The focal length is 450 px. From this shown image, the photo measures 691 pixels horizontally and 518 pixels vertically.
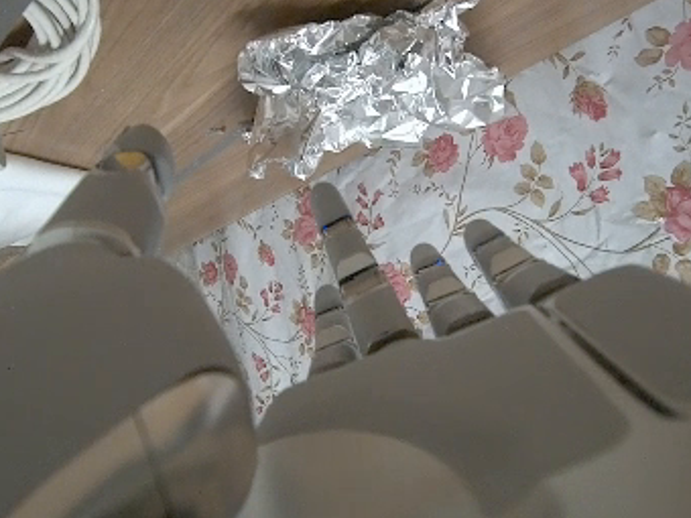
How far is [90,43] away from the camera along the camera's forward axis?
23.0cm

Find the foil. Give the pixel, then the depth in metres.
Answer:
[370, 80], 0.333 metres

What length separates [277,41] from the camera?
282 millimetres

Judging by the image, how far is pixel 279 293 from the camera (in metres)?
0.869

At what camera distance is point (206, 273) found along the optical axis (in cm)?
100.1

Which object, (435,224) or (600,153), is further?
(435,224)

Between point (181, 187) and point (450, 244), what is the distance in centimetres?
37.4

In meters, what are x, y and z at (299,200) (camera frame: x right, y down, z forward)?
(-0.084, -0.100, 0.809)

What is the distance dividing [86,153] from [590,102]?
533 mm

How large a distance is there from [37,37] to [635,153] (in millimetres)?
543

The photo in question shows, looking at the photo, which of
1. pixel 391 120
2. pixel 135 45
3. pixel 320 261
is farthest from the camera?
pixel 320 261

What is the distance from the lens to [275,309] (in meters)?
0.884

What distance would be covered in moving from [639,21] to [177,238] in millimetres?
785

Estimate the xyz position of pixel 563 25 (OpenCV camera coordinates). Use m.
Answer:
(0.223, -0.221, 0.457)

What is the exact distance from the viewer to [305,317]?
0.840 metres

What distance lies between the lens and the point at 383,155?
69.0cm

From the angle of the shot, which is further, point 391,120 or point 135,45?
point 391,120

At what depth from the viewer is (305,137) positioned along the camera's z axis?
0.866 ft
